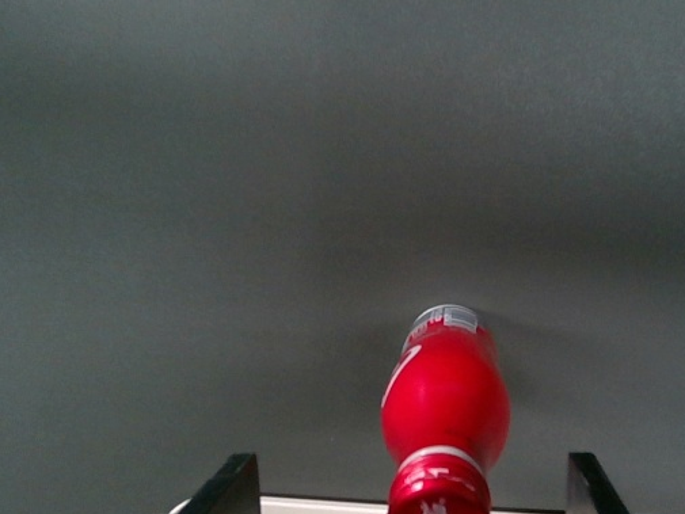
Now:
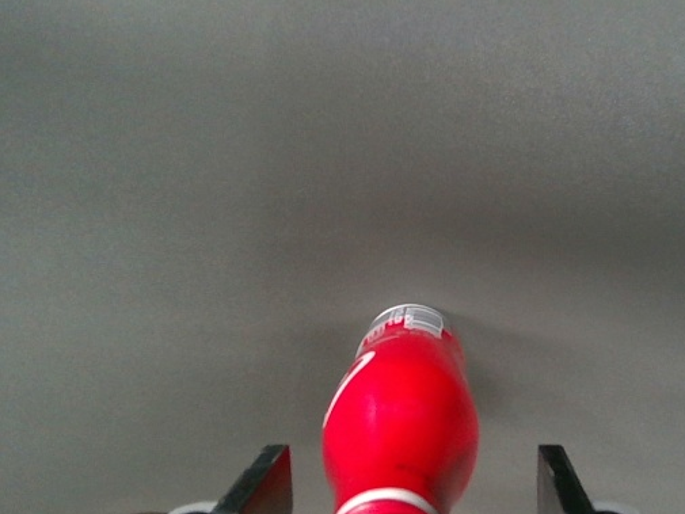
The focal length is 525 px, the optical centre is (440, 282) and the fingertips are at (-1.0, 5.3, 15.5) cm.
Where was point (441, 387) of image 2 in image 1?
[478, 373]
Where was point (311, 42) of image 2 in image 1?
[355, 79]
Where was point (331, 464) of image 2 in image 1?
[391, 432]
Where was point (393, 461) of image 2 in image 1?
[442, 427]
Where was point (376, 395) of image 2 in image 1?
[424, 379]
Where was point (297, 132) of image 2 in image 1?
[346, 156]
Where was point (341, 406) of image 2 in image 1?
[395, 389]
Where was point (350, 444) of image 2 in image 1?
[406, 417]
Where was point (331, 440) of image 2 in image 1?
[389, 415]
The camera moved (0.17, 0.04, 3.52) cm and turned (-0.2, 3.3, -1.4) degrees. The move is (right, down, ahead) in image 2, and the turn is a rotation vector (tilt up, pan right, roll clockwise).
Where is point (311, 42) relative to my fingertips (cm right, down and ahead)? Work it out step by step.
Same point in image 1: (355, 79)
Lens distortion: small
Without the rotation = (355, 79) rotated by (0.2, -3.3, 1.4) degrees = (329, 72)
Parallax in y = 72 − 42 = 30 px
Pixels from centre = 72 − 282 = -210 px
Depth = (focal length × move down − pixels from centre × move ahead) ÷ parallax = (525 × 0.04 − (-210) × 3.52) ÷ 30 = (21 − (-739.2)) ÷ 30 = 760.2 ÷ 30 = 25.3 cm
Right of the camera ≈ -6.3 cm
Down from the camera ≈ -11.7 cm
From the fingertips = (right, down, depth) − fingertips = (-6.3, -11.7, 25.3) − (-1.0, 5.3, 15.5) = (-5.3, -17.0, 9.8) cm
Would the fingertips close on that exact spot? no
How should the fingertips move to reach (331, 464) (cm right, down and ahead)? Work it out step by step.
Same point in image 1: (391, 432)
Lens distortion: small
Without the rotation = (391, 432) rotated by (0.2, -3.3, 1.4) degrees = (357, 429)
Parallax in y = 429 − 464 = -35 px
Pixels from centre = 429 − 282 = 147 px
Depth = (focal length × move down − pixels from centre × move ahead) ÷ parallax = (525 × 0.04 − 147 × 3.52) ÷ (-35) = (21 − 517.44) ÷ (-35) = -496.44 ÷ (-35) = 14.2 cm
Right of the camera = (x − centre x) × depth ÷ focal length = (331 − 440) × 14.2 ÷ 525 = -2.9 cm
Down from the camera = (y − centre y) × depth ÷ focal length = (464 − 282) × 14.2 ÷ 525 = 4.9 cm
From the fingertips = (right, down, depth) − fingertips = (-2.9, 4.9, 14.2) − (-1.0, 5.3, 15.5) = (-1.9, -0.4, -1.3) cm
Would the fingertips close on that exact spot? yes
